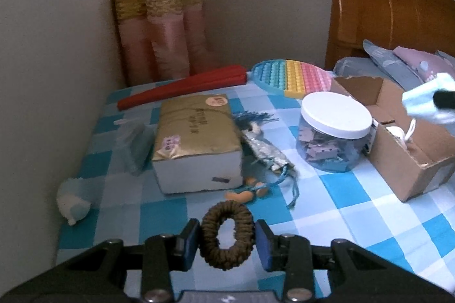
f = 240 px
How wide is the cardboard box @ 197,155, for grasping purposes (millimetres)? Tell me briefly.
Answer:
My estimate is 90 mm.
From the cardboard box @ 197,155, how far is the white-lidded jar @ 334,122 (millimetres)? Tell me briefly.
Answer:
Close to 160 mm.
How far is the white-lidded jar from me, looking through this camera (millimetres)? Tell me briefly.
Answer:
Roughly 260 mm from the viewpoint.
